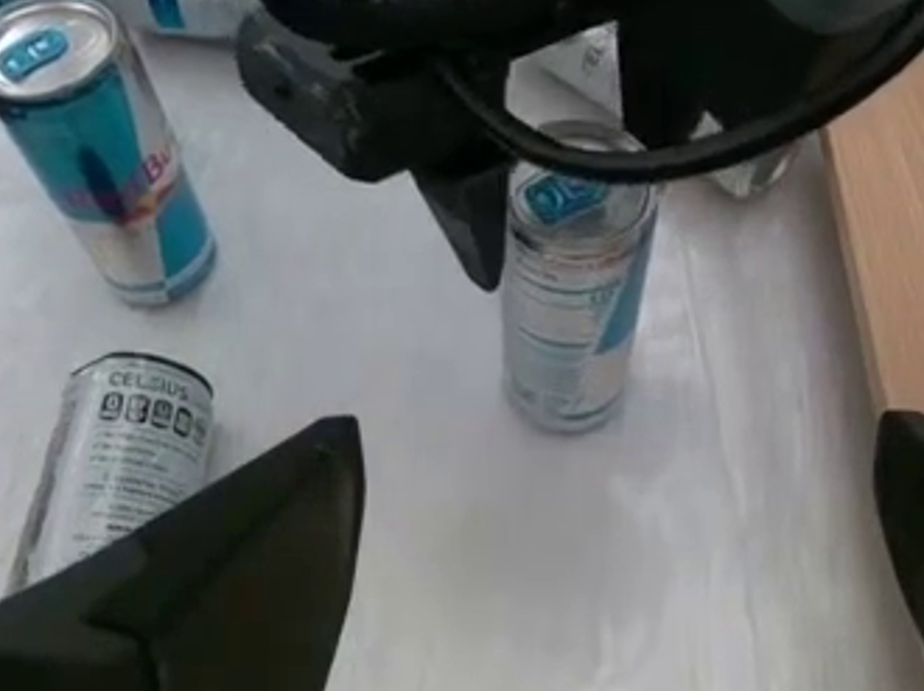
Q1. What's the z-distance of the silver can at [130, 443] from the camera?
A1. 0.323 m.

Q2. How far left or right should I steer the arm to line up with the silver can at [130, 443]?
A2. 0.155 m left.

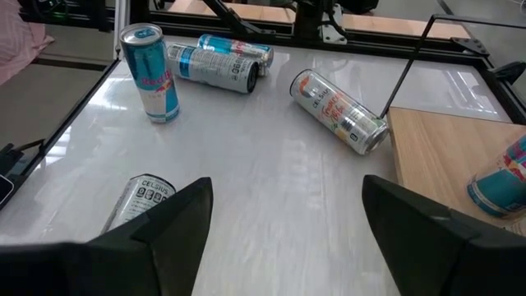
Q3. What's the z-distance of the can at [141, 35] from the camera?
A3. 0.328 m.

Q4. How far left or right should I steer the arm to line up with the can at [141, 35]?
A4. 0.160 m left.

